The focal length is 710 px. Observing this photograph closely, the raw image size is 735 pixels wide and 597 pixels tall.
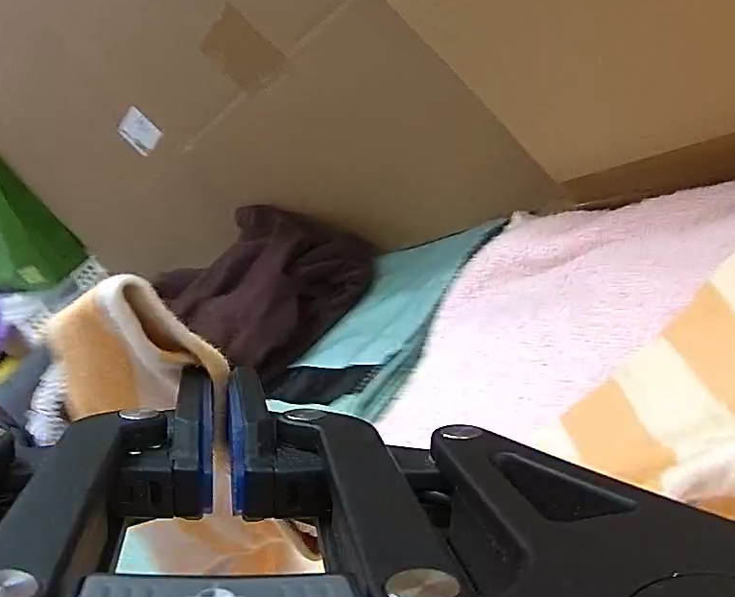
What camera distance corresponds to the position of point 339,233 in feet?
1.804

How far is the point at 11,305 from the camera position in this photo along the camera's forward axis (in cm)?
112.0

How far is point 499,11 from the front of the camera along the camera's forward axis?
30.2 centimetres

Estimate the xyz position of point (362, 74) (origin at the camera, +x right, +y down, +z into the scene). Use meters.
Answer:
(-0.001, -0.125, 0.387)

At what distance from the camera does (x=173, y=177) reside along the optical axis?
63.9cm

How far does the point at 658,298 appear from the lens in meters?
0.305

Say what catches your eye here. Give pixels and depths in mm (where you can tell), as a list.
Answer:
- garment (130,340)
- green bag (0,204): 1010 mm

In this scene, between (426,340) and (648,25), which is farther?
(426,340)

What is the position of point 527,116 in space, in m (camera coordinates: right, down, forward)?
(0.084, -0.089, 0.349)

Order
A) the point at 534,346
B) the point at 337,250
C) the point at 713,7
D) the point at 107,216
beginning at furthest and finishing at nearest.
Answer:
the point at 107,216 > the point at 337,250 > the point at 534,346 > the point at 713,7

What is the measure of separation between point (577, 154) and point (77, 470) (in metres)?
0.327

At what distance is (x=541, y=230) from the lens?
40.4 cm

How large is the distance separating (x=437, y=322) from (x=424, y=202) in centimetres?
9.0

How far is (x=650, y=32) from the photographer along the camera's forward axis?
0.893 feet

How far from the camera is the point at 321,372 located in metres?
0.484

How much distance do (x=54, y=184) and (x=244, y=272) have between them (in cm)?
43.9

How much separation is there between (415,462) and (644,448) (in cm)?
18.0

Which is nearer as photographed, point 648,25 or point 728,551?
point 728,551
